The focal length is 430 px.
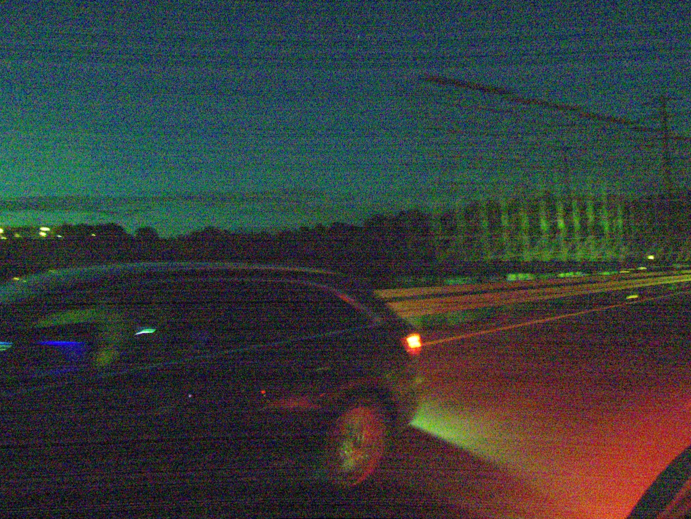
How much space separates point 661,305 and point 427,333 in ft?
52.1

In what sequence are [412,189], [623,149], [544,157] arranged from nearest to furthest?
[412,189]
[544,157]
[623,149]

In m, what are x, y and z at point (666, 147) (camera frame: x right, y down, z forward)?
(38.98, -13.10, 52.87)

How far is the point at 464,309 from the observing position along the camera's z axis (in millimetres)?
9852

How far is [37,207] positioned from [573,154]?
4578cm

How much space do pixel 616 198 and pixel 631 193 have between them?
13.2 ft

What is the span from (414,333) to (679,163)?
44.9 meters

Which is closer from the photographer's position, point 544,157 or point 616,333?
point 616,333

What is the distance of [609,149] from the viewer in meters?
50.7

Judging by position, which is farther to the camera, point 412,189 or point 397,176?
point 412,189

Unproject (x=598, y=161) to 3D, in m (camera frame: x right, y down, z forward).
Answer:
(28.84, -10.77, 49.41)

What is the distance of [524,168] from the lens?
124 feet

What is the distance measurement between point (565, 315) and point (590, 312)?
1.20 metres

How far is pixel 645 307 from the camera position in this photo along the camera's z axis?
42.9 feet

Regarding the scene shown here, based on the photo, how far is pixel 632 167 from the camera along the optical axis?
46729 mm

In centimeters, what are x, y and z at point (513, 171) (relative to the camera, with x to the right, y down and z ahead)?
(1617, -816, 4150)

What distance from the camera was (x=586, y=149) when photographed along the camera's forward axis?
141 feet

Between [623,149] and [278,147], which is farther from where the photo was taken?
[623,149]

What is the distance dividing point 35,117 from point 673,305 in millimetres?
16814

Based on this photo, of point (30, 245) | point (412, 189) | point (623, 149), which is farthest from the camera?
point (623, 149)

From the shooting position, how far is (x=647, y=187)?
4813cm

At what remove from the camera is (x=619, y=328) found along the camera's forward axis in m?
9.07

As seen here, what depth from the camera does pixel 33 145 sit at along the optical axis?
15.6 feet
